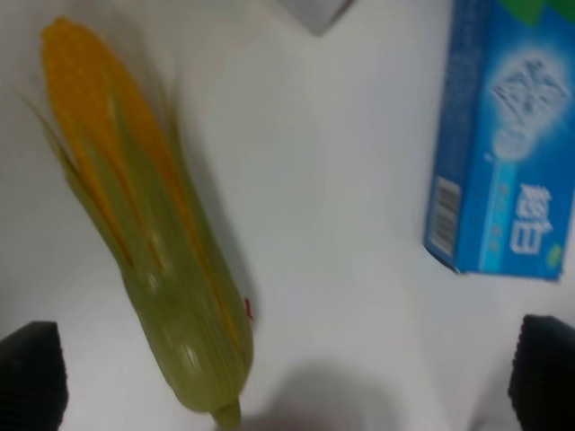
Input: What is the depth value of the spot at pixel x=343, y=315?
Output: 30.5 centimetres
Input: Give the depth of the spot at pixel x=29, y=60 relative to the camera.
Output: 25.1 centimetres
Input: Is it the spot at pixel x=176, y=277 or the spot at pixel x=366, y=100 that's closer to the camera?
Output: the spot at pixel x=176, y=277
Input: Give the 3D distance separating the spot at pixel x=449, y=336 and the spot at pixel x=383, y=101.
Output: 14.3 centimetres
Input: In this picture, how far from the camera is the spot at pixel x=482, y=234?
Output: 25.8 centimetres
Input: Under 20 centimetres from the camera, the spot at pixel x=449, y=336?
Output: no
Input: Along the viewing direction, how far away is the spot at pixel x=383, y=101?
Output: 27.7 centimetres
